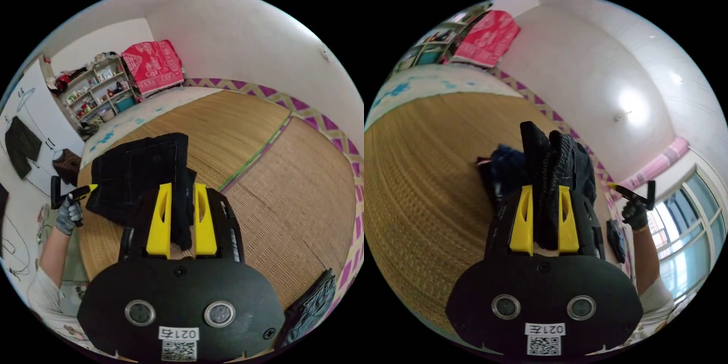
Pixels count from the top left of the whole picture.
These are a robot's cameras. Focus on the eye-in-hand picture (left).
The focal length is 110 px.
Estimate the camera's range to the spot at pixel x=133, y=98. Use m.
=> About 1.716 m.
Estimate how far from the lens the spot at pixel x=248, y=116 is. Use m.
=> About 0.605 m.
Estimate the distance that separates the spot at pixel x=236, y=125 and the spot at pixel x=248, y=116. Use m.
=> About 0.173 m.
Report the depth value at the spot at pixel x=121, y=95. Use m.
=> About 1.581 m.
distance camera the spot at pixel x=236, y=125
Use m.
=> About 0.564 m.
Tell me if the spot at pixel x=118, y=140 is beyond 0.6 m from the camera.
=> Yes.
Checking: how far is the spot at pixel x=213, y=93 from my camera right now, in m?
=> About 1.056 m.
